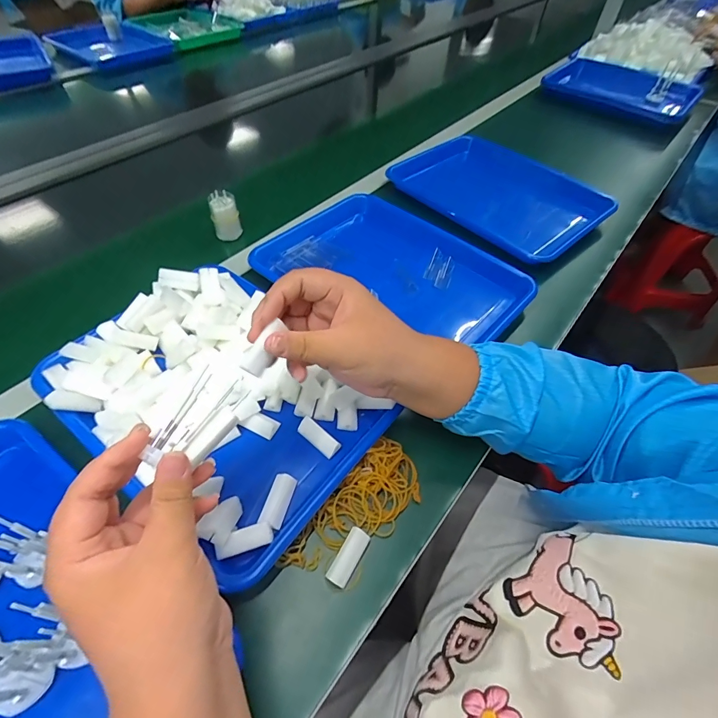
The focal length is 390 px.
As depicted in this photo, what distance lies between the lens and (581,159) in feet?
2.962

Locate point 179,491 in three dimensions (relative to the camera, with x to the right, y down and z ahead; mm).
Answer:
(-105, 78, 229)

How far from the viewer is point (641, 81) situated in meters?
0.905

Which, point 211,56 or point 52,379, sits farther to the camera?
point 211,56

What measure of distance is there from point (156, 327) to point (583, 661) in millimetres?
472

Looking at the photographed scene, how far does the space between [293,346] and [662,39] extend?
1.284m

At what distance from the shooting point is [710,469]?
0.845 feet

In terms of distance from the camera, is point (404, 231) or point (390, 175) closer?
point (404, 231)

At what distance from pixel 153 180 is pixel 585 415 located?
2.019 meters

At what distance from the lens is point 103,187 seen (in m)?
1.762

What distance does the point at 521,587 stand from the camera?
27.3 centimetres

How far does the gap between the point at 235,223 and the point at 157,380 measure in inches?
11.82

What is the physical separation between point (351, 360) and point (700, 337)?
165.4 centimetres

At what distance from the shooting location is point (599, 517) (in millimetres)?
281

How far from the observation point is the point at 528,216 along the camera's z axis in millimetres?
778

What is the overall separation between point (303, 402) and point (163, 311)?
19.7 cm

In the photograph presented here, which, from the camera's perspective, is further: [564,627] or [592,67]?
[592,67]

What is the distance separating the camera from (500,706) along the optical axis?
0.227m

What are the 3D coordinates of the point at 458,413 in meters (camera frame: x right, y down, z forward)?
(0.088, 0.048, 0.347)

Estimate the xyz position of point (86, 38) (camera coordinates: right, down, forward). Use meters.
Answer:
(-0.782, -0.918, 1.117)

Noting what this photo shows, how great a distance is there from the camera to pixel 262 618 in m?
0.316

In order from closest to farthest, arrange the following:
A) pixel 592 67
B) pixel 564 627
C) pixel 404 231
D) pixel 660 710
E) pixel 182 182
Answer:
pixel 660 710, pixel 564 627, pixel 404 231, pixel 592 67, pixel 182 182

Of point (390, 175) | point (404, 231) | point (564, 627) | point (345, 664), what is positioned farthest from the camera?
point (390, 175)
